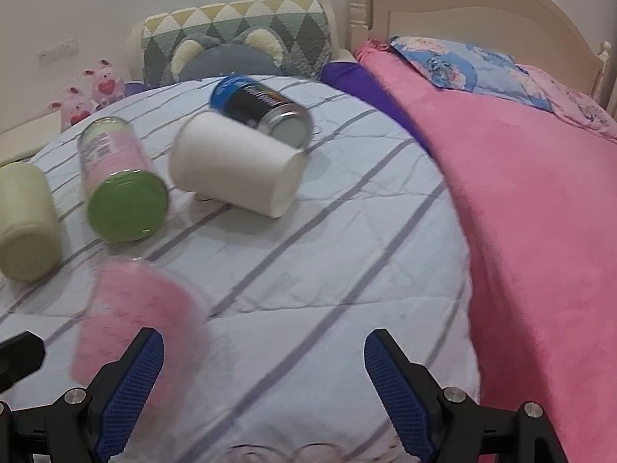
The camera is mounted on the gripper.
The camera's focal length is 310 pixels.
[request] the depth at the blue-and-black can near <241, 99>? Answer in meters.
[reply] roughly 0.27 meters
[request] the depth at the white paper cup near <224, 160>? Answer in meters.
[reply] roughly 0.21 meters
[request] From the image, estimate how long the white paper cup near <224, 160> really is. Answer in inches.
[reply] roughly 4 inches
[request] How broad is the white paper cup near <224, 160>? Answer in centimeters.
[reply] roughly 6 centimeters
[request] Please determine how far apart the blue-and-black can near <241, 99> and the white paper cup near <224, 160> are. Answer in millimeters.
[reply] roughly 97 millimeters
